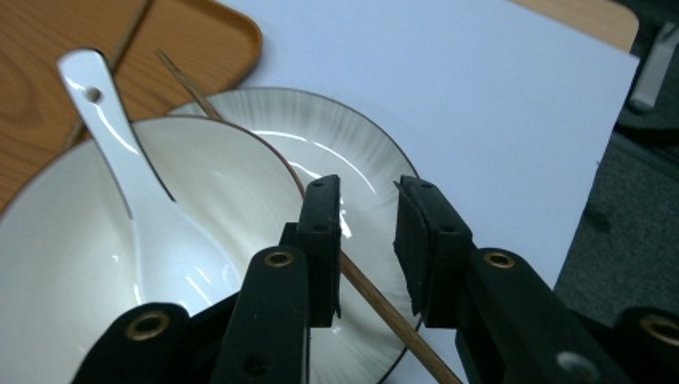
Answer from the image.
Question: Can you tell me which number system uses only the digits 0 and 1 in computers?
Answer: Binary

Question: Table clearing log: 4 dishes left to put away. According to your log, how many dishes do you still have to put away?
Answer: 4 dishes

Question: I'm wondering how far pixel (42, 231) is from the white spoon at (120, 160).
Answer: Approx. 0.038 m.

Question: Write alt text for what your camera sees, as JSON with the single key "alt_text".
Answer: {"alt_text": "Black robot gripper above a white bowl with a spoon in it, a plate and wooden chopsticks, with white paper and a wooden tray nearby"}

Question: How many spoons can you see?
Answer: There is one spoon.

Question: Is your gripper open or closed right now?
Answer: The gripper is open.

